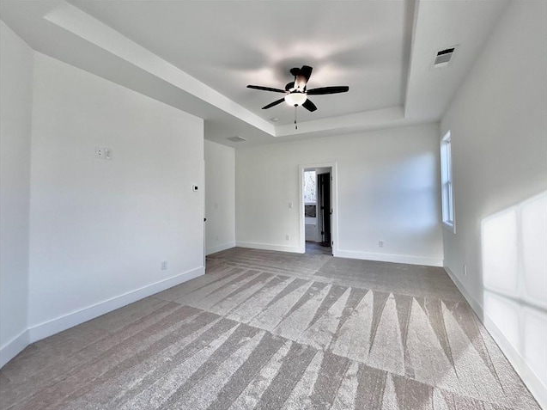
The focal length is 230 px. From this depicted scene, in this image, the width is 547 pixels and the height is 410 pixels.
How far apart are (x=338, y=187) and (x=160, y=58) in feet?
12.8

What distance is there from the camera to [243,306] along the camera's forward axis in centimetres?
271

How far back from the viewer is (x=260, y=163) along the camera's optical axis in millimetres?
5936

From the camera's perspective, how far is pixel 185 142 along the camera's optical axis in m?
3.60

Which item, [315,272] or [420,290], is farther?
[315,272]

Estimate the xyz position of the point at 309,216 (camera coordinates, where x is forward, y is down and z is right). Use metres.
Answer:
(7.99, 0.39, 1.26)

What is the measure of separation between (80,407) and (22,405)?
376mm

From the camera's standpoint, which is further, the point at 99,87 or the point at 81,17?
the point at 99,87

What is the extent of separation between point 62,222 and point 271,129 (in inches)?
152

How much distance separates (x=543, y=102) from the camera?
1.37 m

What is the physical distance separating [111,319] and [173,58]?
296cm

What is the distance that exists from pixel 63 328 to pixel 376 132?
5.53 m

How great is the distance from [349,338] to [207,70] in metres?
3.33

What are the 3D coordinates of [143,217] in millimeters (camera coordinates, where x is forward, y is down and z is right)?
(3024, 158, -1717)

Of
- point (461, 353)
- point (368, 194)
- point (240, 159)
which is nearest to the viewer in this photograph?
point (461, 353)

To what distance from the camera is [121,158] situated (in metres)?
2.76

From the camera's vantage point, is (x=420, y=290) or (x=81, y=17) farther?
(x=420, y=290)

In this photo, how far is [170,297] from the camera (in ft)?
9.83

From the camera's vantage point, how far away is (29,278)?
206 cm

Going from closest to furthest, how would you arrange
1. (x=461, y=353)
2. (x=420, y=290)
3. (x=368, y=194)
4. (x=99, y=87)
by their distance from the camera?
(x=461, y=353) < (x=99, y=87) < (x=420, y=290) < (x=368, y=194)

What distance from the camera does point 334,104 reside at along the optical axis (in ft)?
12.7

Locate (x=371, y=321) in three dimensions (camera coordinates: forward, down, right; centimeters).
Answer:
(234, 119, 100)

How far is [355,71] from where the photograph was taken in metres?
2.88
